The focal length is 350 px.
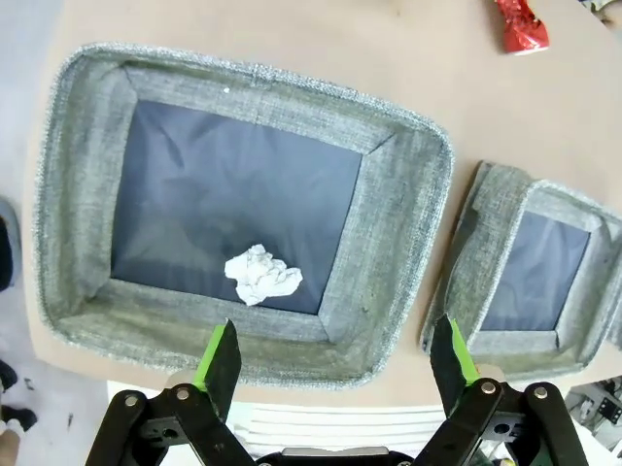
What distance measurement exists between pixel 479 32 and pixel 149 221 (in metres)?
0.378

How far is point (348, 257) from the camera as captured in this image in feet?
1.069

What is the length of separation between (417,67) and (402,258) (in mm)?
183

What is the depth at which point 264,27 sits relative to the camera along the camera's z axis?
265 mm

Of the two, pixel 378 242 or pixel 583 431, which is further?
pixel 583 431

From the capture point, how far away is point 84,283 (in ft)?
0.903

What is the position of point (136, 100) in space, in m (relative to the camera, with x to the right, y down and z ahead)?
(-0.150, -0.116, 0.254)

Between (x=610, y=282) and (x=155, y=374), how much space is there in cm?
59.6

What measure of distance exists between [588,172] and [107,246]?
57.7 cm

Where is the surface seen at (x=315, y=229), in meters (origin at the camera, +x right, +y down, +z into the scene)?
(0.000, -0.008, 0.316)

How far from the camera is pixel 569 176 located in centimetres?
36.7

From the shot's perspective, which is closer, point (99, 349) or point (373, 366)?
point (99, 349)

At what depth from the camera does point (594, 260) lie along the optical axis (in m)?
0.396

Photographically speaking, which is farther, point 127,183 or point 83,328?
point 127,183

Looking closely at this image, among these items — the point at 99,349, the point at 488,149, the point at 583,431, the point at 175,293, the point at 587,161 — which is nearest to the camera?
the point at 99,349

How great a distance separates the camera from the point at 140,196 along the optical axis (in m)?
0.279

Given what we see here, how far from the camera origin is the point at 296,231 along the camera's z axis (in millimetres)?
314

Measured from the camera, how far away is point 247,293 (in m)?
0.301

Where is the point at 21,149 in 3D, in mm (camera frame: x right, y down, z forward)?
(-932, -282, 811)

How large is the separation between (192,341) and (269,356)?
6.8 centimetres

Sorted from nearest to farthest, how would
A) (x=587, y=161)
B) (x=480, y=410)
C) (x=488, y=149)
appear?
(x=480, y=410)
(x=488, y=149)
(x=587, y=161)

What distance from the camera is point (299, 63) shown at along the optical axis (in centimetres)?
28.0

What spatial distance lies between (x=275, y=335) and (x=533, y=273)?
322mm
